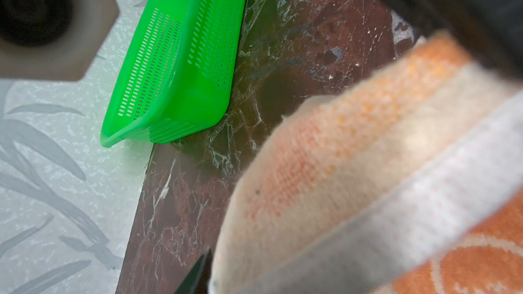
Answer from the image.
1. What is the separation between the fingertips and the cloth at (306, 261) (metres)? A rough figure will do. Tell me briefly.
Straight-line range from the fingertips to the cloth at (306, 261): 0.06 m.
